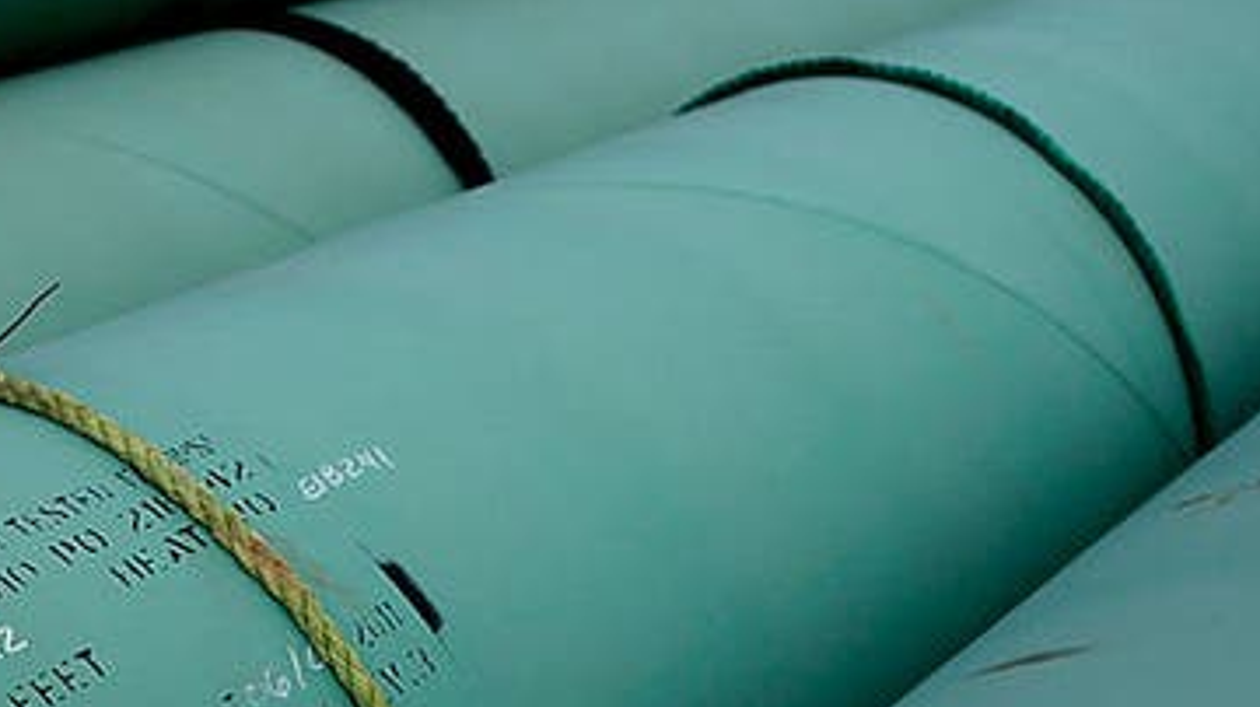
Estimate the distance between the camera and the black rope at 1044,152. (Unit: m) 2.55 meters.
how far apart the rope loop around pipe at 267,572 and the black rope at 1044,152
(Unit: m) 1.31 meters.
